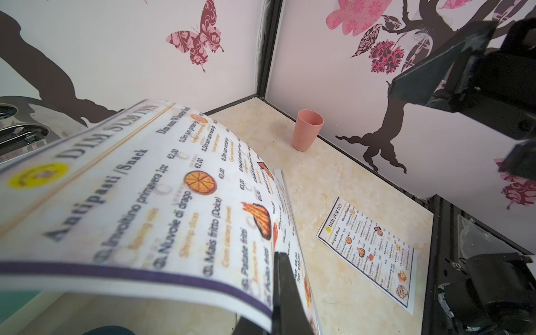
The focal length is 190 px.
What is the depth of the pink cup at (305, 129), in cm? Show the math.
Actual size ≈ 6.9 cm
Edges: (294, 127), (318, 133)
Apparent size = √((318 − 294)² + (133 − 127)²) = 25 px
Depth = focal length × actual size / apparent size = 190 × 6.9 / 25 = 52.4 cm
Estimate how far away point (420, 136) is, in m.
0.555
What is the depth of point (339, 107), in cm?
66.1
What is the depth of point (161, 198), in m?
0.063
